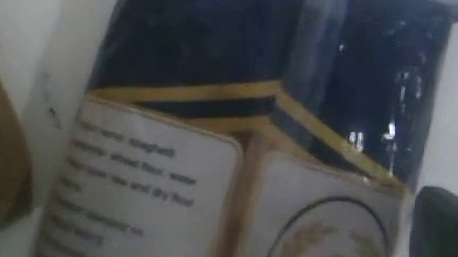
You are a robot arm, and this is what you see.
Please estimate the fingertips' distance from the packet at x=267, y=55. Roughly 4.1 cm.
